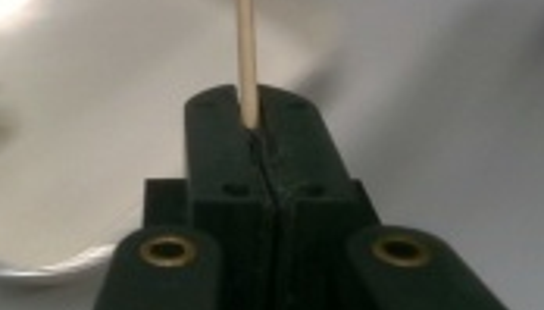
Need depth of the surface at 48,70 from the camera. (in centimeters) 22.5 centimeters
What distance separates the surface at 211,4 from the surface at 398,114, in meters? 0.082 meters
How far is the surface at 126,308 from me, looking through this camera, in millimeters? 62 millimeters
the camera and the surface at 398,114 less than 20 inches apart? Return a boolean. true
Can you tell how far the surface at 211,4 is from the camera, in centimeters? 26.0 centimeters
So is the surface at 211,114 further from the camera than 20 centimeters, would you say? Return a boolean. false
